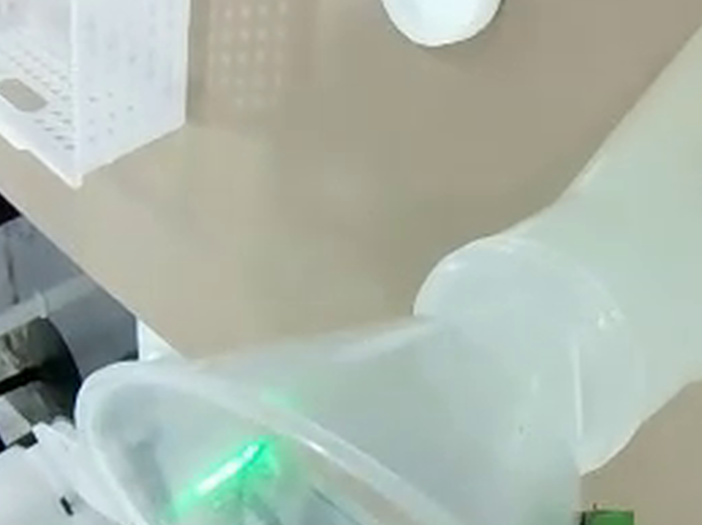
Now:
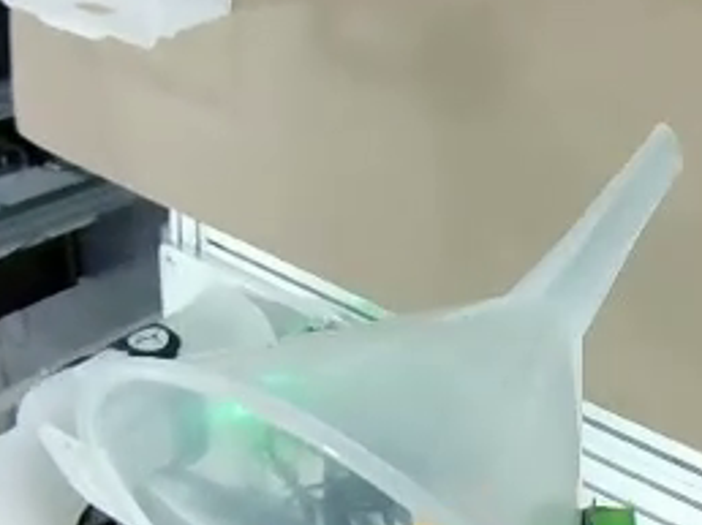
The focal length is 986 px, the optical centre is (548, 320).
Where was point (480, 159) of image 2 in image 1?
hidden
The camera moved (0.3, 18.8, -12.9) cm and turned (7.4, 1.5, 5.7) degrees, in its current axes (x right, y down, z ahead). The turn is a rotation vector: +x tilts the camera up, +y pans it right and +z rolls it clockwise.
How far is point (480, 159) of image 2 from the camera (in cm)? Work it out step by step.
Match in image 1: hidden, so can't triangulate
Depth by eye: about 56.5 cm
